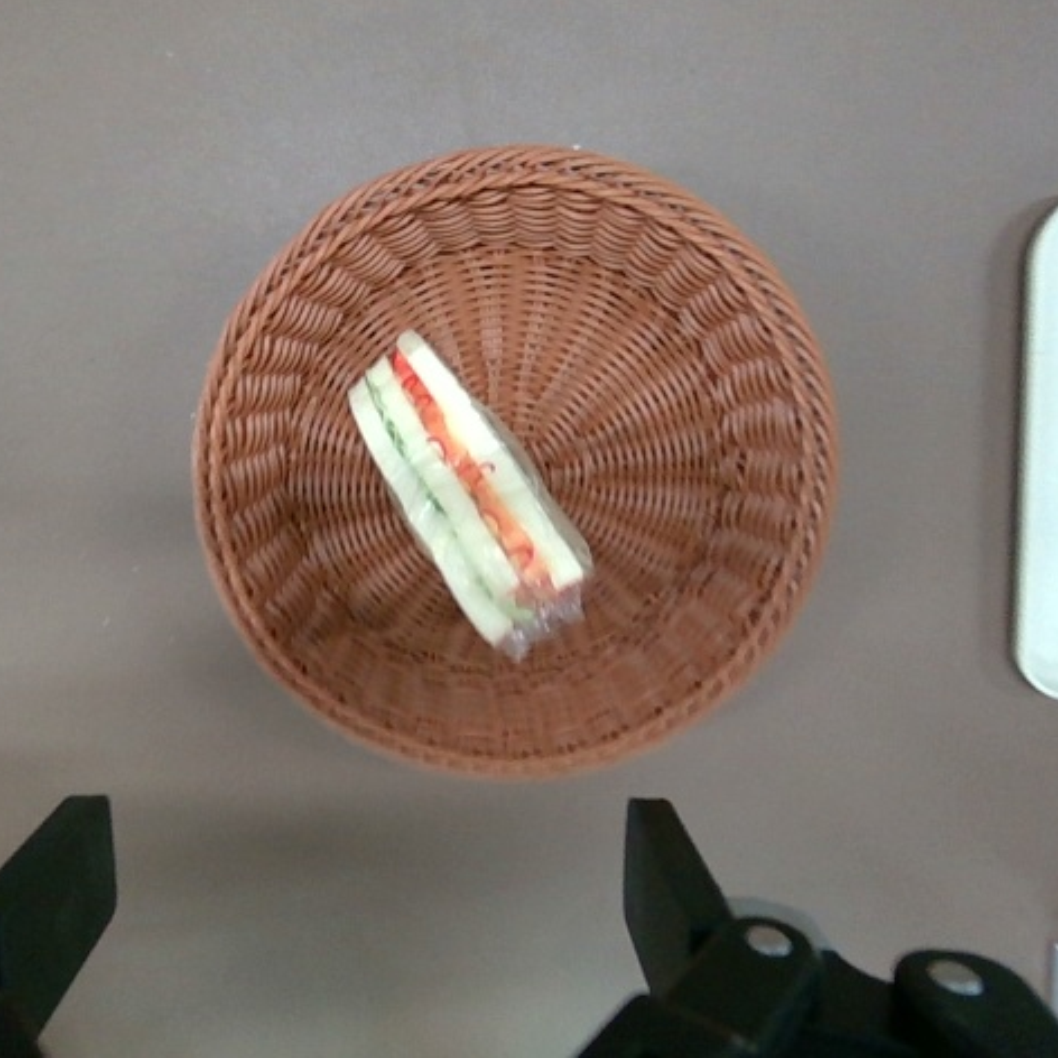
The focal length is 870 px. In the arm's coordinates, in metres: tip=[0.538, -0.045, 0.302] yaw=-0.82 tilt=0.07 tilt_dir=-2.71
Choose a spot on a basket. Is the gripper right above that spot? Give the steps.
Basket: at (279, 543)
Where the gripper would land: (418, 548)
Gap right in the image ≈ -0.073 m
Gap up in the image ≈ -0.015 m
Image right, in the arm's axes = (cos(yaw), sin(yaw)) = (cos(-0.82), sin(-0.82)) = (0.682, -0.731)
Image up, in the arm's axes = (-sin(yaw), cos(yaw)) = (0.731, 0.682)
Move = gap right · image right + gap up · image up = -0.073 · (0.682, -0.731) + (-0.015) · (0.731, 0.682) = (-0.061, 0.043) m
New position = tip + move = (0.538, -0.045) + (-0.061, 0.043) = (0.477, -0.002) m
Distance to move = √((-0.061)² + 0.043²) = 0.075 m
Lined up (within 0.02 m)? 0.075 ≥ 0.02, so no
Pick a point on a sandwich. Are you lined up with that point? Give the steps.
Sandwich: at (465, 494)
Where the gripper would land: (418, 548)
Gap right in the image ≈ 0.018 m
Gap up in the image ≈ 0.023 m
Image right, in the arm's axes = (cos(yaw), sin(yaw)) = (cos(-0.82), sin(-0.82)) = (0.682, -0.731)
Image up, in the arm's axes = (-sin(yaw), cos(yaw)) = (0.731, 0.682)
Move = gap right · image right + gap up · image up = 0.018 · (0.682, -0.731) + 0.023 · (0.731, 0.682) = (0.029, 0.003) m
New position = tip + move = (0.538, -0.045) + (0.029, 0.003) = (0.567, -0.042) m
Distance to move = √(0.029² + 0.003²) = 0.029 m
Lined up (within 0.02 m)? 0.029 ≥ 0.02, so no
